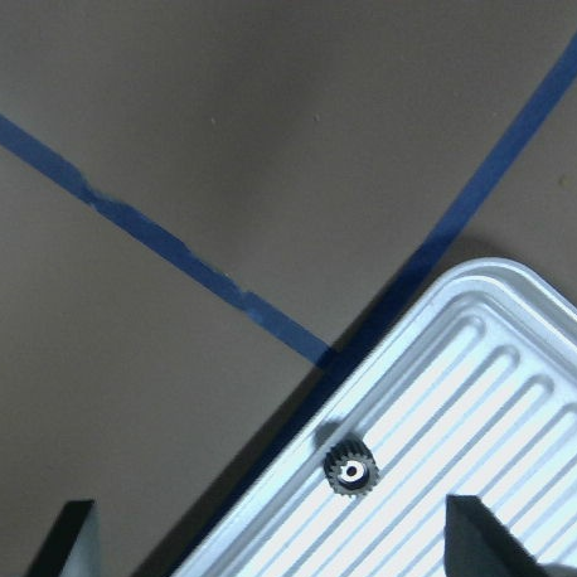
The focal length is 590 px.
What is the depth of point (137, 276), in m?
0.241
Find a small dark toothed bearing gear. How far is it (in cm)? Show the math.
Position in the image: (352, 471)
Edge pixels: (337, 443), (363, 494)
Span in pixels = √((363 − 337)² + (494 − 443)²) = 57 px
Actual span ≈ 2.2 cm
Depth = focal length × actual span ÷ span in pixels = 590 × 2.2 ÷ 57 = 22.8 cm
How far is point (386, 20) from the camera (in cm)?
22.2
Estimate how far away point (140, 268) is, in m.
0.240
